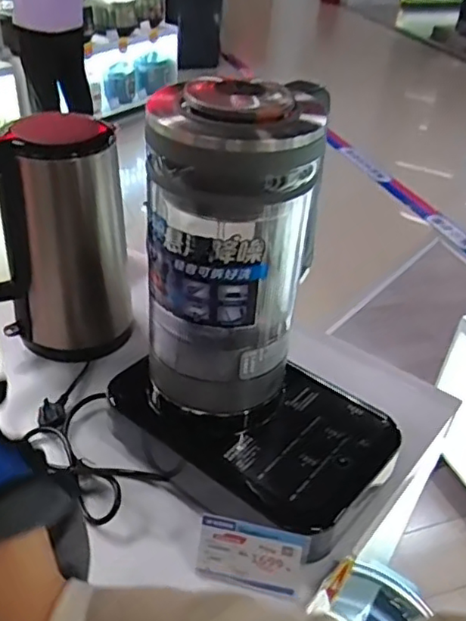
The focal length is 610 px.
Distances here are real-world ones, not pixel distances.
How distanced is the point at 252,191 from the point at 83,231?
0.297 meters

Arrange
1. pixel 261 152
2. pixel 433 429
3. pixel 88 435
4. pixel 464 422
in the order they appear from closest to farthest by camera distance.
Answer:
1. pixel 261 152
2. pixel 88 435
3. pixel 433 429
4. pixel 464 422

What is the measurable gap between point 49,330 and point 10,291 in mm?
71

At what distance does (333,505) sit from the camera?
58.2 cm

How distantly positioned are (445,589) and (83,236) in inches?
59.94

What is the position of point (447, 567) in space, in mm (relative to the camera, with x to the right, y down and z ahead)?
(614, 735, 1708)

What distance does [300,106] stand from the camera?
0.524 meters

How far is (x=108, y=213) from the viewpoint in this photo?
2.448 feet

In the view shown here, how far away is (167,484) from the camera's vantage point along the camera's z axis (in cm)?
62.7

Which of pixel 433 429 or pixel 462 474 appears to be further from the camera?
pixel 462 474

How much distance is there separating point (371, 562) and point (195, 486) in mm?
448

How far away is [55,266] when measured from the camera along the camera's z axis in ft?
2.461

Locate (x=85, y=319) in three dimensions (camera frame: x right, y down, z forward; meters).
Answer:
(-0.196, 0.011, 0.795)

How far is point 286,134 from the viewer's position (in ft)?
1.659

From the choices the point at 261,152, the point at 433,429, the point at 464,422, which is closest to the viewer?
the point at 261,152

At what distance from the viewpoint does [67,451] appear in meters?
0.656

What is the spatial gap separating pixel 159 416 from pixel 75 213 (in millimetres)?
267

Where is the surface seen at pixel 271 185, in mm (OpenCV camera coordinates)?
(32, -102, 513)

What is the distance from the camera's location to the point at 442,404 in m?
0.786

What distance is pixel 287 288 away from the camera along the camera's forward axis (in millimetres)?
575

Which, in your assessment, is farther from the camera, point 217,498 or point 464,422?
point 464,422

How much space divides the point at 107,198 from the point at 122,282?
0.122 metres

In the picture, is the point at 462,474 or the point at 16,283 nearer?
the point at 16,283
